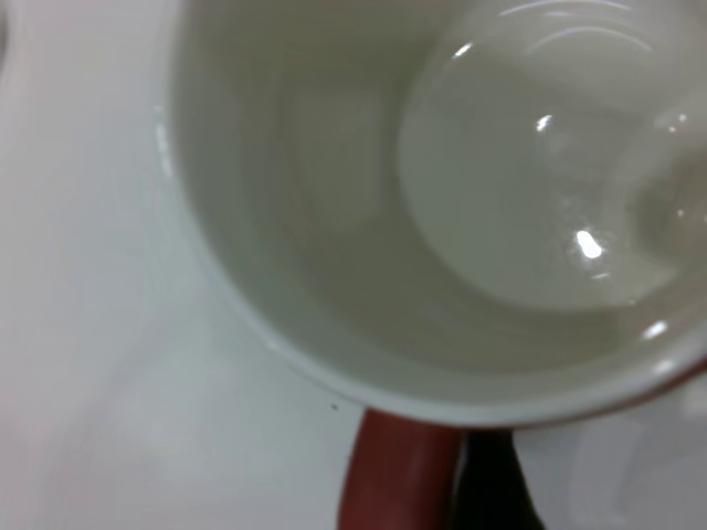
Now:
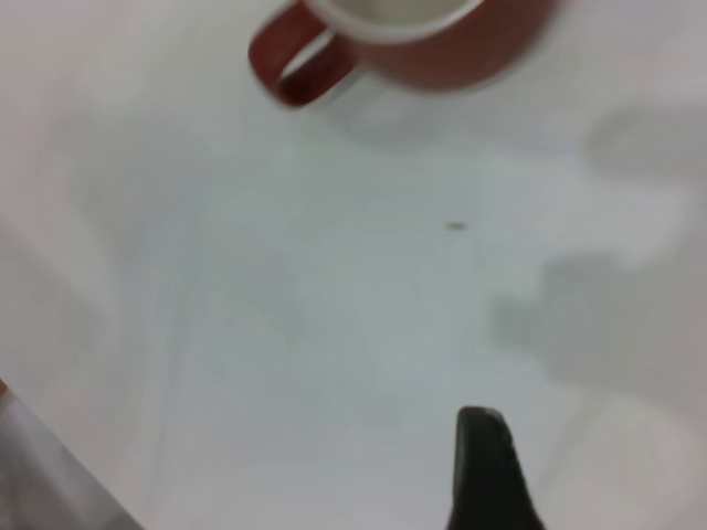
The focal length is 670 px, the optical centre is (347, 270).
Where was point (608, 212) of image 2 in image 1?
out of view
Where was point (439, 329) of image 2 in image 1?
out of view
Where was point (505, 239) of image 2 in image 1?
out of view
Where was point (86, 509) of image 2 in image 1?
out of view
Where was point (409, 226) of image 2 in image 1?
out of view
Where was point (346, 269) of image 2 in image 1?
out of view
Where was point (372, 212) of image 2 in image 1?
out of view
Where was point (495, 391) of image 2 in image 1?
out of view
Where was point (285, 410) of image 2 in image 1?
out of view
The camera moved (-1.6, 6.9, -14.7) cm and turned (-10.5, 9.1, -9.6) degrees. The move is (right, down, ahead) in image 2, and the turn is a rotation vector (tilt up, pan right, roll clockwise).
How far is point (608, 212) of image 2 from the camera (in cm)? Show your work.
In image 1: out of view, so can't triangulate
Depth ~ 26.1 cm
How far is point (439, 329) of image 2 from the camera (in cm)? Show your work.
In image 1: out of view, so can't triangulate
Depth ~ 29.1 cm
